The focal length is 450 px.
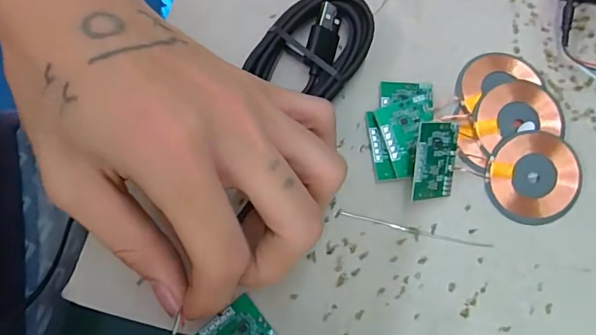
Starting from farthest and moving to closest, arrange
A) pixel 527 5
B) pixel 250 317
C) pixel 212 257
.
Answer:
pixel 527 5
pixel 250 317
pixel 212 257

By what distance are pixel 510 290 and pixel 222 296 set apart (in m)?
0.127

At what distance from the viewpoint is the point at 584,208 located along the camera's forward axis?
20.3 centimetres

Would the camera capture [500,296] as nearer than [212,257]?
No

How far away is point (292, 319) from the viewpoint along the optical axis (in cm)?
19.3

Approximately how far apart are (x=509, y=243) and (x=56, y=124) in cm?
18.8

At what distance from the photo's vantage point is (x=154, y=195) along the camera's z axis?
0.449 feet

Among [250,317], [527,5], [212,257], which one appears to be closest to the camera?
[212,257]

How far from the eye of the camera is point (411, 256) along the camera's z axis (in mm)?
198

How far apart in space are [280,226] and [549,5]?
0.607 ft

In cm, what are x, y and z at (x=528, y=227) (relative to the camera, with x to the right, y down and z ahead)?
(10.4, 2.7, 20.1)

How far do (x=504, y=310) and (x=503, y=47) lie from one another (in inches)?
4.92

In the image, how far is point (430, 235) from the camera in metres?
0.201

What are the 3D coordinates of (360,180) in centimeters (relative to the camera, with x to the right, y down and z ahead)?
(2.9, 0.6, 20.6)

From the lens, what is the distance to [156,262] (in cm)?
16.6

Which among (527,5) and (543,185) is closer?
(543,185)

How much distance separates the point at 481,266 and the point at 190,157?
13.9 cm

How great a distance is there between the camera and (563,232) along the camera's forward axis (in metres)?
0.201

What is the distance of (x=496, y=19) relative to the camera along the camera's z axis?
22.5 cm

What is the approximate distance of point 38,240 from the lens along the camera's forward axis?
0.349 metres

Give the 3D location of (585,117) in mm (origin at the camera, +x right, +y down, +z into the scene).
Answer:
(137, -24, 212)

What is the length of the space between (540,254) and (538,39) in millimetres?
106

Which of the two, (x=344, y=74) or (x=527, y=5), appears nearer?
(x=344, y=74)
